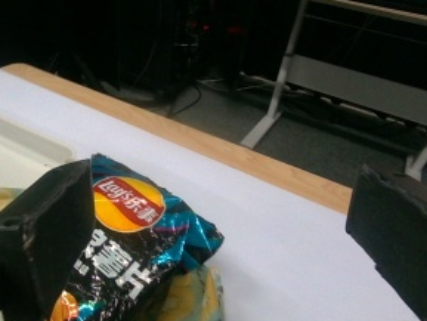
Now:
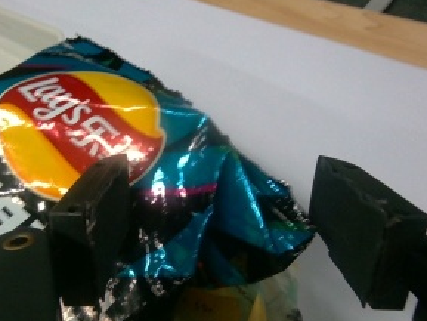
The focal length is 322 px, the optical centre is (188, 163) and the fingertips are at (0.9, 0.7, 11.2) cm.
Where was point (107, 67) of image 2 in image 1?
[124, 173]
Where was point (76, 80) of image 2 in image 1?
[122, 182]
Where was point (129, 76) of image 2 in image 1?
[140, 179]
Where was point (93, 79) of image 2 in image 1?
[134, 183]
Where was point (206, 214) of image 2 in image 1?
[183, 239]
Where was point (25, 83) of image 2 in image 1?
[100, 183]
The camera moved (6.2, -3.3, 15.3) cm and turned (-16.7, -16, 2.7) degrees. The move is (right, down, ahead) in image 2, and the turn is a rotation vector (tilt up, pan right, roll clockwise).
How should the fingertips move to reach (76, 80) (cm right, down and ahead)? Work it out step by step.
Same point in image 1: (122, 182)
Lens distortion: small
Without the rotation = (122, 182) rotated by (16.7, 16, -2.7) degrees = (212, 88)
Parallax in x = 212 - 76 = 136 px
Pixels from centre = 212 - 188 = 24 px
Depth = (focal length × move right - pixels from centre × move ahead) / parallax = (322 × 6.2 - 24 × 15.3) / 136 = (1996.4 - 367.2) / 136 = 1629.2 / 136 = 12.0 cm
Right of the camera = (x - centre x) × depth / focal length = (76 - 188) × 12.0 / 322 = -4.2 cm
Down from the camera = (y - centre y) × depth / focal length = (80 - 163) × 12.0 / 322 = -3.1 cm
From the fingertips = (right, down, depth) - fingertips = (-4.2, -3.1, 12.0) - (0.9, 0.7, 11.2) = (-5.1, -3.8, 0.8) cm
Is that point where the fingertips would close? no
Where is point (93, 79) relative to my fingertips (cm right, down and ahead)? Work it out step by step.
Same point in image 1: (134, 183)
Lens distortion: small
Without the rotation = (134, 183) rotated by (16.7, 16, -2.7) degrees = (224, 88)
Parallax in x = 224 - 93 = 131 px
Pixels from centre = 224 - 188 = 36 px
Depth = (focal length × move right - pixels from centre × move ahead) / parallax = (322 × 6.2 - 36 × 15.3) / 131 = (1996.4 - 550.8) / 131 = 1445.6 / 131 = 11.0 cm
Right of the camera = (x - centre x) × depth / focal length = (93 - 188) × 11.0 / 322 = -3.2 cm
Down from the camera = (y - centre y) × depth / focal length = (79 - 163) × 11.0 / 322 = -2.9 cm
From the fingertips = (right, down, depth) - fingertips = (-3.2, -2.9, 11.0) - (0.9, 0.7, 11.2) = (-4.1, -3.6, -0.2) cm
Is that point where the fingertips would close? no
